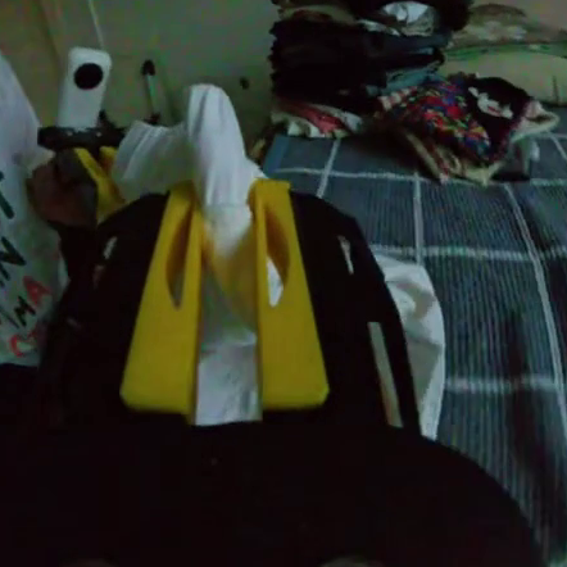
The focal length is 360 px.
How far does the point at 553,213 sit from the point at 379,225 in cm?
30.4

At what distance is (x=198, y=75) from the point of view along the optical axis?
1.411m

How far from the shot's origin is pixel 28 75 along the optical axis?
4.023 feet

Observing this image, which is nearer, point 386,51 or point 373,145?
point 386,51

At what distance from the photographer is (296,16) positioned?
0.681 meters

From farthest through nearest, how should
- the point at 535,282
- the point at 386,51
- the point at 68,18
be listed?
the point at 68,18 > the point at 386,51 > the point at 535,282

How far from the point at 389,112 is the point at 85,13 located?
1598 mm

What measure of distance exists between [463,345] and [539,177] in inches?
16.18

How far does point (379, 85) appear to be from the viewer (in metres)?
0.668

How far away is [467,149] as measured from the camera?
0.577m

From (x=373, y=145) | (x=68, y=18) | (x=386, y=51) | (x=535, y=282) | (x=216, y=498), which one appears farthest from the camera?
(x=68, y=18)

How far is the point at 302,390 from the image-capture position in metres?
0.069

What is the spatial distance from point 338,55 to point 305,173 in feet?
0.884

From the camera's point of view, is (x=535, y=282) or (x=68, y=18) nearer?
(x=535, y=282)

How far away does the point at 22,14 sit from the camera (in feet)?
3.438

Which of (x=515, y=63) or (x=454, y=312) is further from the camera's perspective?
(x=515, y=63)

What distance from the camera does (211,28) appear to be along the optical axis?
4.061 ft

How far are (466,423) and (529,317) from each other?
164 mm

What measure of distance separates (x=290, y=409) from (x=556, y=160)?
0.810m

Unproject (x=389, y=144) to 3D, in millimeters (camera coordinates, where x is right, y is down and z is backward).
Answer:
(236, -289, -725)

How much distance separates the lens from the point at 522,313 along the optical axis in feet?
1.356

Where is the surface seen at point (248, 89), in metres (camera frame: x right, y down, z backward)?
(-0.145, -0.842, -1.418)

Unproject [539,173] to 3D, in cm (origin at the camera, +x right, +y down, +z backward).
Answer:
(49.9, -17.7, -58.3)
